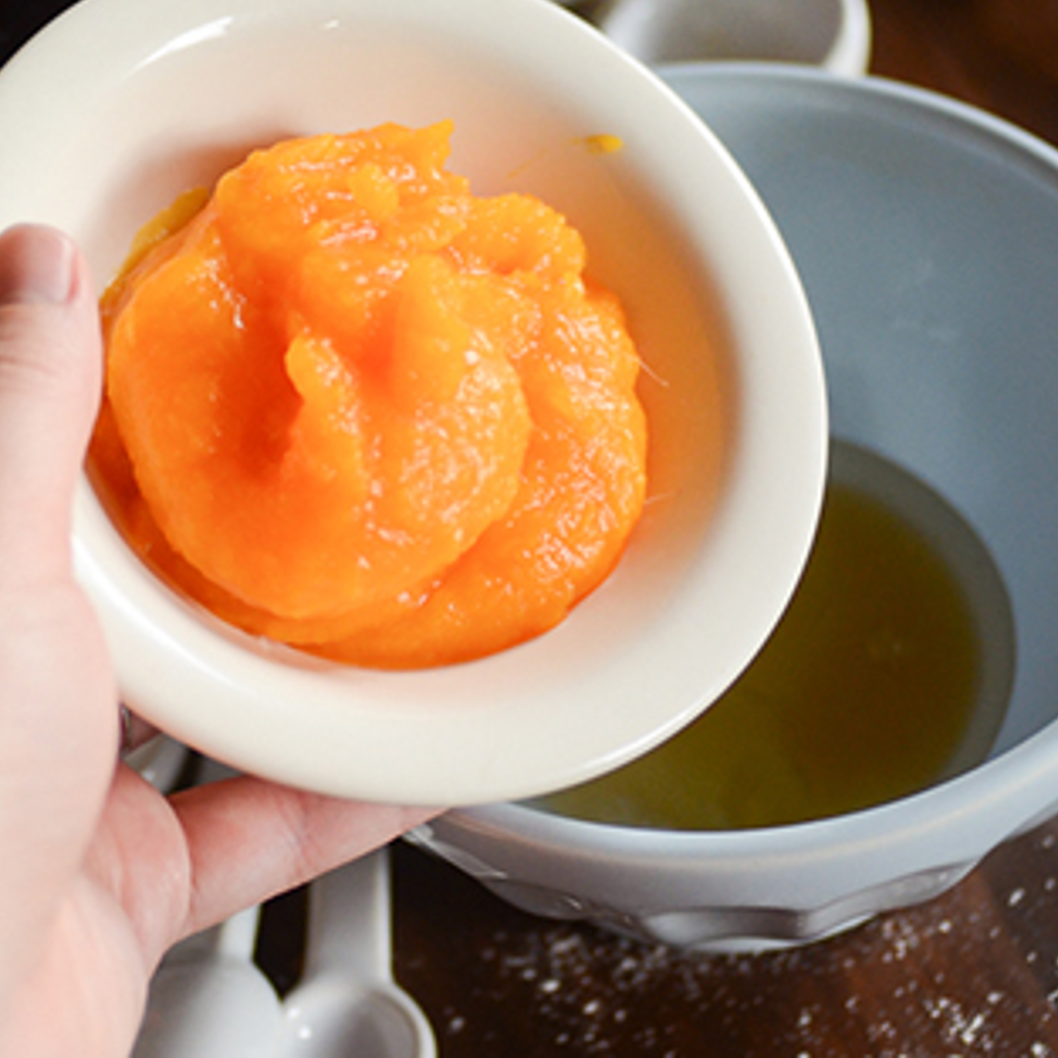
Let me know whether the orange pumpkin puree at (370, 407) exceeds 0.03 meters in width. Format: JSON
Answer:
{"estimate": true}
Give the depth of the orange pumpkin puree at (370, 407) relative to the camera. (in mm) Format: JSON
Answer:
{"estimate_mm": 275}
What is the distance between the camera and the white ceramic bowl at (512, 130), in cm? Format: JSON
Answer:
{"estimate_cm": 30.3}
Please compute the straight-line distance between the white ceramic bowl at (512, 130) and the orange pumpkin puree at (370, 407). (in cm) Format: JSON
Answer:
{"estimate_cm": 5.0}
